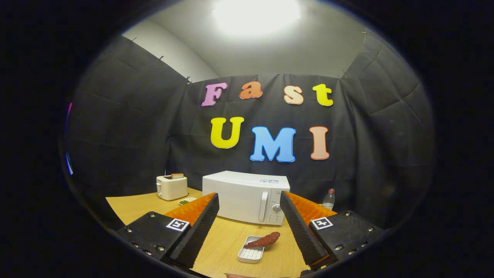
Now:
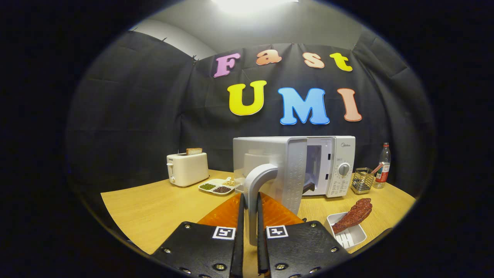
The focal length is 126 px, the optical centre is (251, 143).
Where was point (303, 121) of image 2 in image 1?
[270, 159]
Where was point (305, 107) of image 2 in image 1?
[273, 146]
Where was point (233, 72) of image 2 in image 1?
[218, 103]
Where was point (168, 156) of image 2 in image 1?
[157, 178]
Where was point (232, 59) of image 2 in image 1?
[219, 89]
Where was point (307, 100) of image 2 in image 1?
[276, 139]
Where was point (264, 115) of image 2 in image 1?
[238, 149]
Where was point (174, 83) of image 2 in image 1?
[167, 107]
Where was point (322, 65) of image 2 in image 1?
[301, 100]
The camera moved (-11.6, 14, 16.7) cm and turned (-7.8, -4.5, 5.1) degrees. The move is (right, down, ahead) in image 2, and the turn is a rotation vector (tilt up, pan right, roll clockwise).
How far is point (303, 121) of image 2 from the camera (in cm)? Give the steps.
Match in image 1: (270, 159)
Lens distortion: too large to triangulate
Depth ~ 74.5 cm
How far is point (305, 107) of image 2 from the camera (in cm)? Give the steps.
Match in image 1: (273, 146)
Lens distortion: too large to triangulate
Depth ~ 74.3 cm
